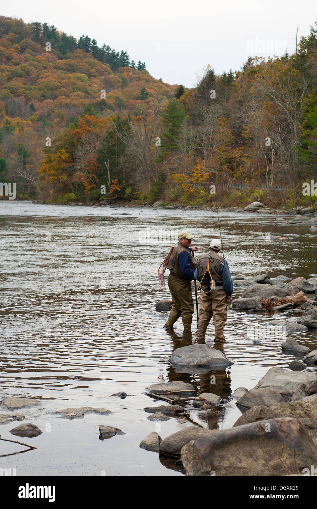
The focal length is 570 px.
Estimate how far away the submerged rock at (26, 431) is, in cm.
584.4
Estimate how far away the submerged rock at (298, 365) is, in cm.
817.2
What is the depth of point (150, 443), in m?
5.613
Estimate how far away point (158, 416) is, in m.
6.352
